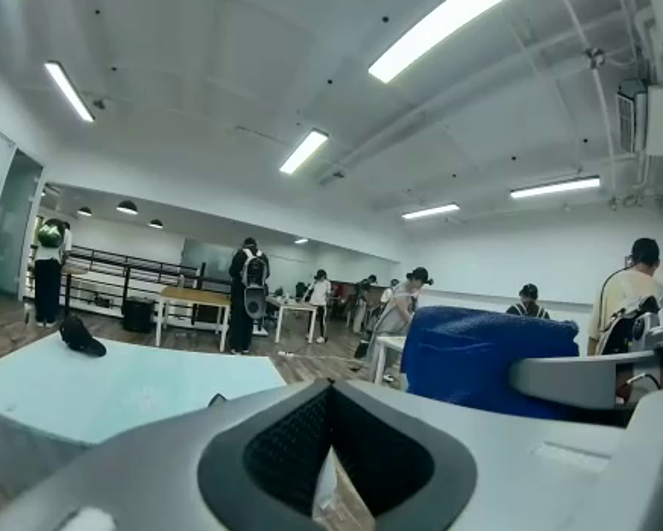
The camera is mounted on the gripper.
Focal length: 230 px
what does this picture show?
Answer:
a wide view of a bright white room where several people, some wearing backpack-like gear, stand around at tables.
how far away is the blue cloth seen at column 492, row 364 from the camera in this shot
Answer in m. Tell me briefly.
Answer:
The blue cloth seen at column 492, row 364 sits 0.15 metres from the camera.
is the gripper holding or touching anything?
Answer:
nothing that i can clearly make out
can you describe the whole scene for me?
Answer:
it's a large room with white walls, a white ceiling with long bright lights, and a wood-look floor. several people in dark caps are standing around, many of them near tables. up close there's a pale tabletop with a dark object on it, a bunch of blue fabric, and part of a grey and white device.
